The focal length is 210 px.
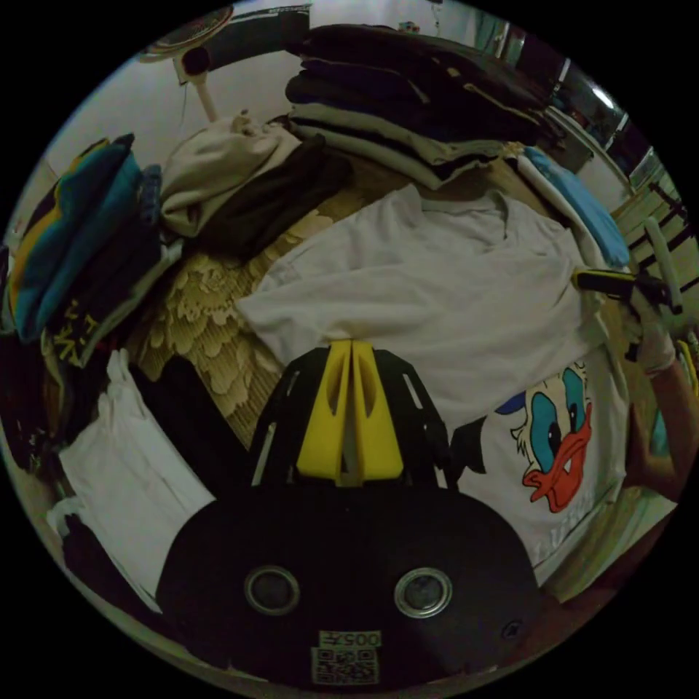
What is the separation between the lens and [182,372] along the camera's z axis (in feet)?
0.568

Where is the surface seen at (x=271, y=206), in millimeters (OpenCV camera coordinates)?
(-101, -188, 205)

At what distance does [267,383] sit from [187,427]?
0.313ft

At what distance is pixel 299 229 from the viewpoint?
233 millimetres

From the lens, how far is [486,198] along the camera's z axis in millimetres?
258

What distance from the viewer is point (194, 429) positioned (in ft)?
0.509

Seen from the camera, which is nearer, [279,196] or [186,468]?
[186,468]

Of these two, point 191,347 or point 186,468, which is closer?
point 186,468

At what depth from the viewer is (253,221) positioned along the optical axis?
0.658ft

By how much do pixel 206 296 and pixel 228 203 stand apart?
0.408 ft

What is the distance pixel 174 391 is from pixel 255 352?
0.100 metres

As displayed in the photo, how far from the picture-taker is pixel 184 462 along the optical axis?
0.437 ft

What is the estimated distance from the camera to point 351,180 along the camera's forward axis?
25.3cm

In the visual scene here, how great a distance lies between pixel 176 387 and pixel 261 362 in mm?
98

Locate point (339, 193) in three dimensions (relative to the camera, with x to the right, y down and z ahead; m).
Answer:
(-0.019, -0.241, 0.247)

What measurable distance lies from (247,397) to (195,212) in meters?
0.270

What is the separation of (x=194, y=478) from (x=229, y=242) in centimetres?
25.8

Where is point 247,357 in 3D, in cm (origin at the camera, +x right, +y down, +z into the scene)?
(-11.4, 0.1, 20.6)

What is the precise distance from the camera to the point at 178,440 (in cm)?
14.2

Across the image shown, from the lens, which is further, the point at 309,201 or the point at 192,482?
the point at 309,201

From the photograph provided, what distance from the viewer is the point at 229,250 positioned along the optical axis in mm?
211
